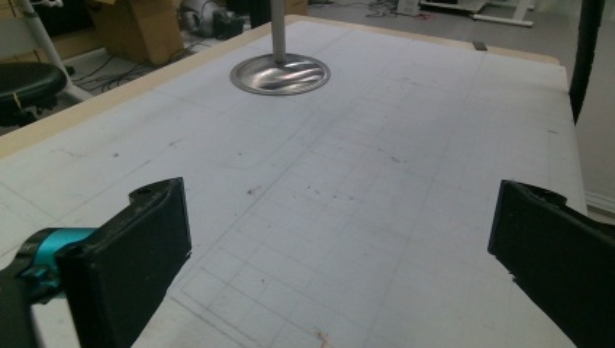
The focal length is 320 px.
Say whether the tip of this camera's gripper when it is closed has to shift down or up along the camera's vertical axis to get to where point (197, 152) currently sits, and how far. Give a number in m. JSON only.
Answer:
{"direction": "up", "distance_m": 0.029}

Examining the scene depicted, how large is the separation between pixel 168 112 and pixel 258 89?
119mm

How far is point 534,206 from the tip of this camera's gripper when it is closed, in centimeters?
5.9

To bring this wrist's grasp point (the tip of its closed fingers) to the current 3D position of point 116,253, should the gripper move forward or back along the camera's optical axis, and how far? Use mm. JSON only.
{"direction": "back", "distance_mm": 53}

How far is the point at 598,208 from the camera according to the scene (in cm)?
113.9

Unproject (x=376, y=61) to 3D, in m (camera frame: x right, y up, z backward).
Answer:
(0.113, 0.185, -0.518)

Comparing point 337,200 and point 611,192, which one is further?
point 611,192

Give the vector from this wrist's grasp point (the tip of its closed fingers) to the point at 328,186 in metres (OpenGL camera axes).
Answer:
(0.010, -0.004, -0.176)

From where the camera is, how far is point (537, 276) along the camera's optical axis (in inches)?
2.95

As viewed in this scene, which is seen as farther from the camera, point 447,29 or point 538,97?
point 447,29

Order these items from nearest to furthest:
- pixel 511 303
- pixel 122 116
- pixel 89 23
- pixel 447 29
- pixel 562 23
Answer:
pixel 511 303 → pixel 122 116 → pixel 89 23 → pixel 447 29 → pixel 562 23

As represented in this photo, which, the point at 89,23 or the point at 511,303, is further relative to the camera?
the point at 89,23

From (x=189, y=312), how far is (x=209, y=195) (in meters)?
0.107

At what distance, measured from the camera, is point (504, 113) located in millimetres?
391

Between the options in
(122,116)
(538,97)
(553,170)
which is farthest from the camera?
(538,97)

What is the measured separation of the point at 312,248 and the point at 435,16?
3.407 m

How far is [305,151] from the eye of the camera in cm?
32.9

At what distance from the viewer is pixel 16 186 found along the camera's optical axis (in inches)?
11.27

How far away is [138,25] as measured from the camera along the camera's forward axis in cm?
187.6

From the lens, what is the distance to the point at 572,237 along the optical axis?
65 mm

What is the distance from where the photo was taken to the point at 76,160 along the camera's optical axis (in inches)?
12.44

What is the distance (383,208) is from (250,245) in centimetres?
11.6

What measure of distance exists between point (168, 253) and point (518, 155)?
0.358m

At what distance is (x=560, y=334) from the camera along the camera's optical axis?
0.629ft

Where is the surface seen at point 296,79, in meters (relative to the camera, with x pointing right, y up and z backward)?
(-0.016, 0.137, -0.453)

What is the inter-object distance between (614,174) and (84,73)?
2862 millimetres

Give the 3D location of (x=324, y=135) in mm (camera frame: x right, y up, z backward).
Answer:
(18, 43, -351)
